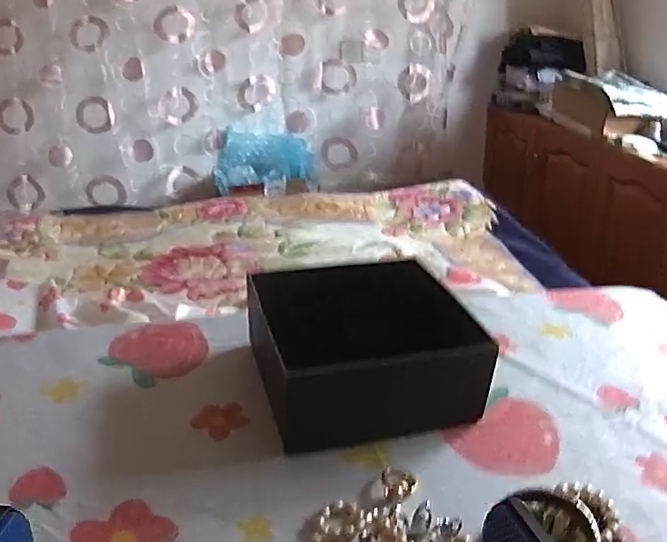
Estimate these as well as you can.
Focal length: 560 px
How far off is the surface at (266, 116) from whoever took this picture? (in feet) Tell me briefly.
Roughly 7.1 ft from the viewpoint.
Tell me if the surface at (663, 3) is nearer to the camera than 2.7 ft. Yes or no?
no
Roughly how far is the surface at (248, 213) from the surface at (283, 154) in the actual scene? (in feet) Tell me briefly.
I get 2.4 ft.
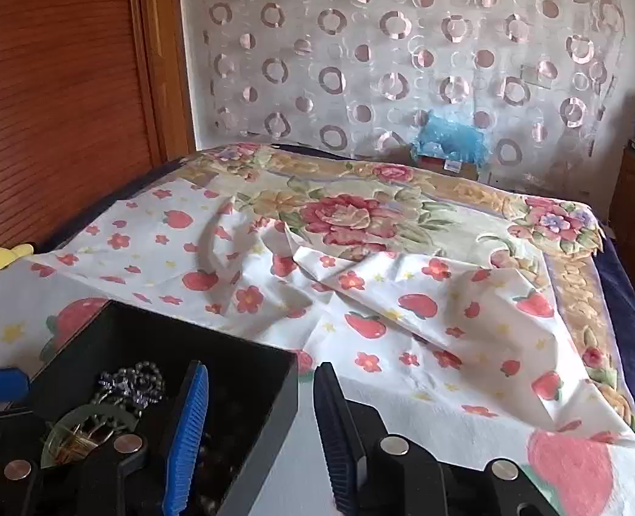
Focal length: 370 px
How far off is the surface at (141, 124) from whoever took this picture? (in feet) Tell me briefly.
Roughly 3.7 ft from the viewpoint.
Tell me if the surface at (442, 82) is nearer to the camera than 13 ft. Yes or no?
yes
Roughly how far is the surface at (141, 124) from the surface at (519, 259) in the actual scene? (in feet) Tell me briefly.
I get 4.0 ft.
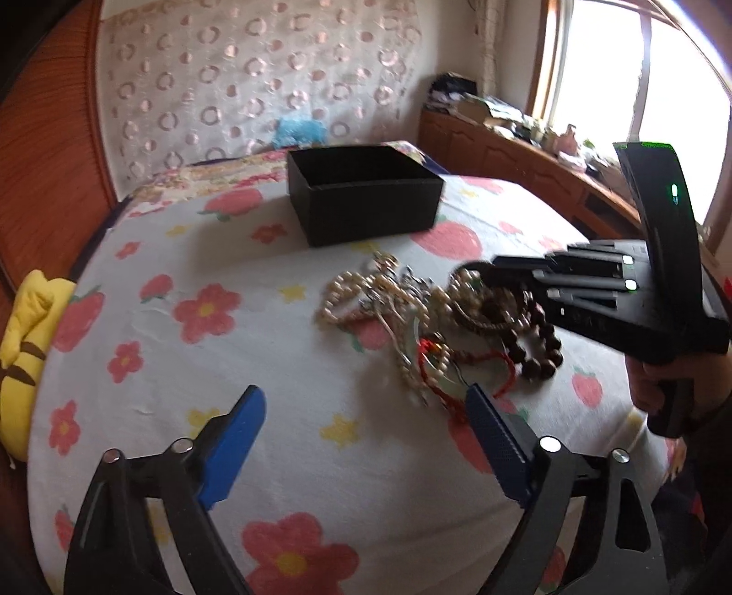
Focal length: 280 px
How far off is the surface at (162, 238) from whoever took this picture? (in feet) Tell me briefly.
Roughly 0.8 ft from the viewpoint.
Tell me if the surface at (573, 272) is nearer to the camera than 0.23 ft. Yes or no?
no
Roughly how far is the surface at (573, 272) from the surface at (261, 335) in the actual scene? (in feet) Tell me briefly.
I get 0.7 ft.
